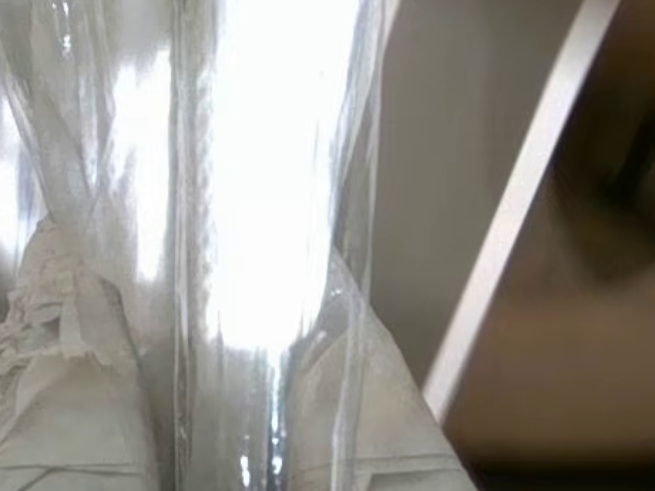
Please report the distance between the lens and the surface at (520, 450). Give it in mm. 1248mm
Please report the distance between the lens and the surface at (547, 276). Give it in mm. 1235mm
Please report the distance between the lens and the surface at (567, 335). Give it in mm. 1262mm
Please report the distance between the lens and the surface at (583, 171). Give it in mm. 1213mm
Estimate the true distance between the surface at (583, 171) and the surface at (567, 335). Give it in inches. 8.2in
